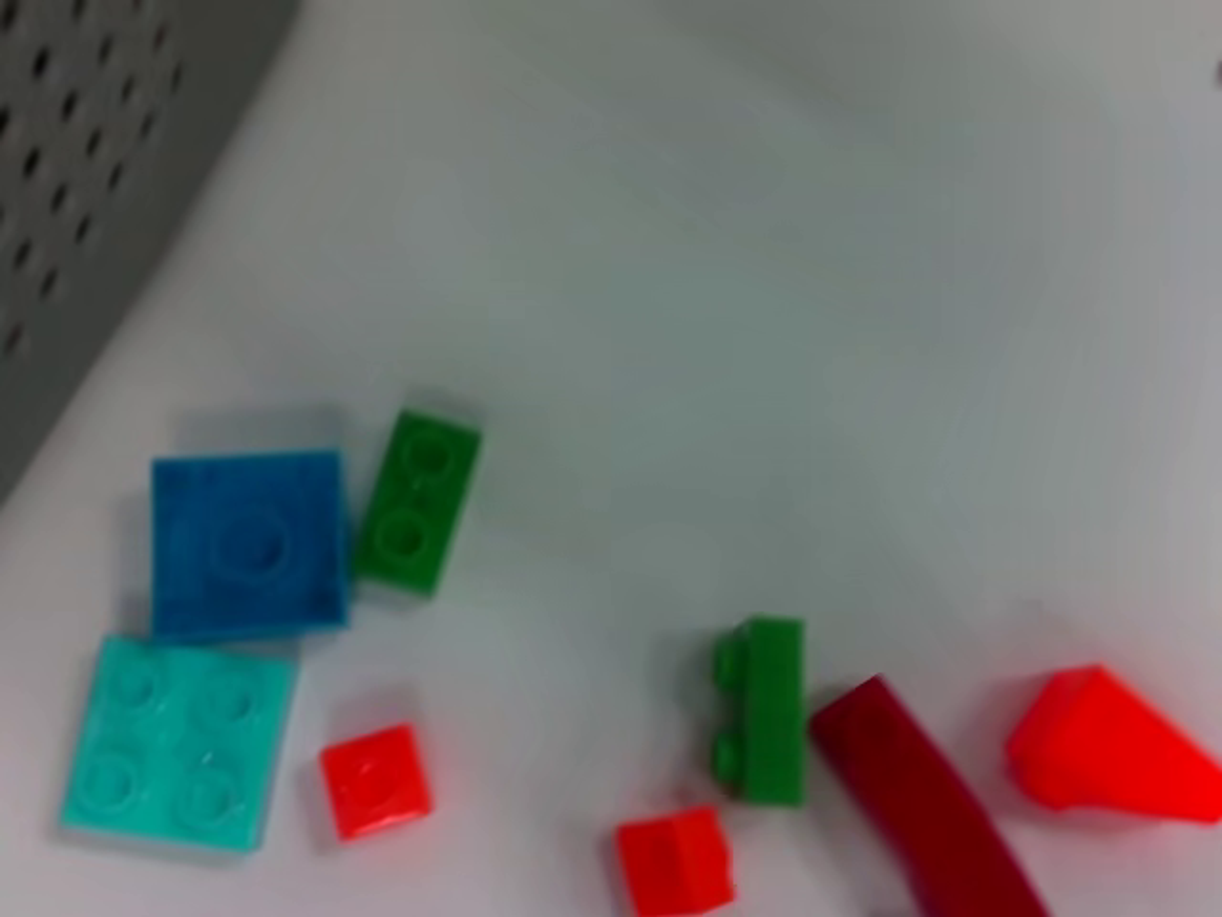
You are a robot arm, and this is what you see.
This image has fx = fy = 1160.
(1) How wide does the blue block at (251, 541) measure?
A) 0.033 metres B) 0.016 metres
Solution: A
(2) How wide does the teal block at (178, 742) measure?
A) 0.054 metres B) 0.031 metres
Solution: B
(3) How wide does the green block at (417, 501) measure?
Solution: 0.016 metres
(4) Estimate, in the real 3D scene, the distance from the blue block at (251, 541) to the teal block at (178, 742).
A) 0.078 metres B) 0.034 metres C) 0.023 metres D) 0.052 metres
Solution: B
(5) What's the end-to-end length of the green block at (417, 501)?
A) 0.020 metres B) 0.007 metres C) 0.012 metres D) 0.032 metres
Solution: D
